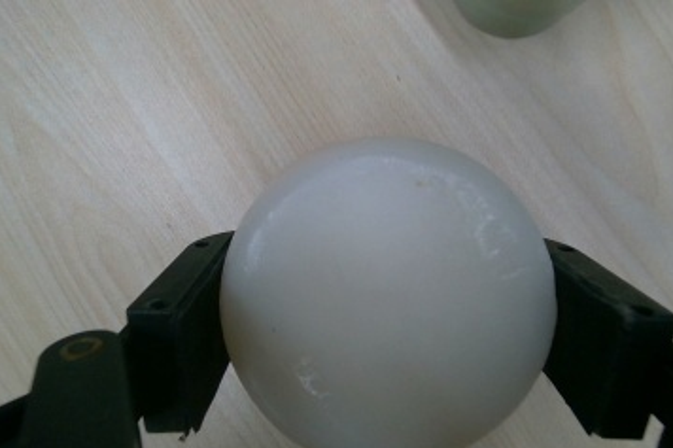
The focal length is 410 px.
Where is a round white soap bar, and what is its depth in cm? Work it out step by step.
Position in the image: (388, 307)
Opposite edges: (222, 296), (552, 296)
Size in the image = 552 - 222 = 330 px
Real size ≈ 6.2 cm
Depth = focal length × real size / size in the image = 410 × 6.2 / 330 = 7.7 cm
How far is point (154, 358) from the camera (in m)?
0.066
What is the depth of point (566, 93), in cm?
13.5
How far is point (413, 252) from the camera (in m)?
0.069
